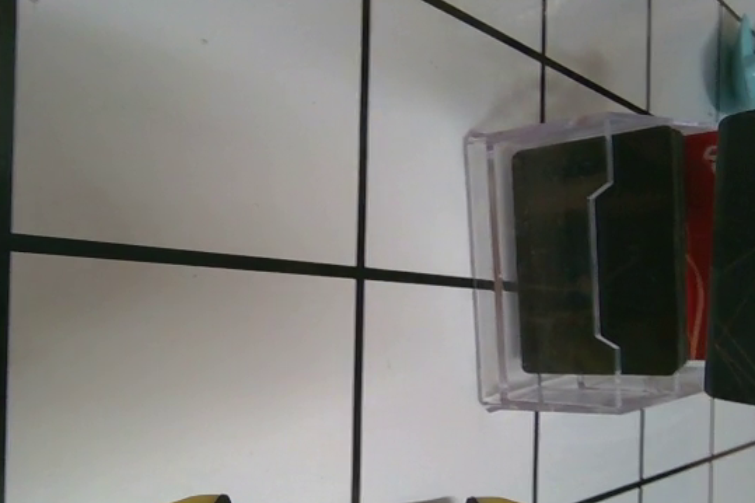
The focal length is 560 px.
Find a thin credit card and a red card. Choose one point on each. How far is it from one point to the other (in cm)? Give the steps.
Thin credit card: at (600, 250), depth ≈ 19.7 cm
Red card: at (699, 145), depth ≈ 20.5 cm
Gap across the image ≈ 5.8 cm
Depth gap = 20.5 - 19.7 = 0.8 cm
Straight-line distance = √(gap across the image² + depth gap²) = √(5.8² + 0.8²) = 5.9 cm
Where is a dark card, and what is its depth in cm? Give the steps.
Location: (750, 338)
Opposite edges: (747, 112), (747, 402)
Size in the image = 402 - 112 = 290 px
Actual size ≈ 8.4 cm
Depth = focal length · actual size / size in the image = 560 · 8.4 / 290 = 16.2 cm
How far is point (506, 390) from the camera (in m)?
0.23
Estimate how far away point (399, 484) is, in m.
0.19
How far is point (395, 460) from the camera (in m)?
0.19
